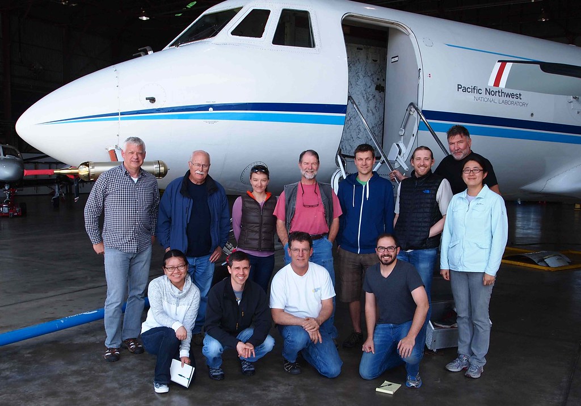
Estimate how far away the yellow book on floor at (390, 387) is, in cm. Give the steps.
Edges: (375, 391), (401, 384)
Real size ≈ 19.8 cm
Size in the image = √((401 - 375)² + (391 - 384)²) = 27 px
Focal length ≈ 530 px
Depth = focal length · real size / size in the image = 530 · 19.8 / 27 = 388.7 cm
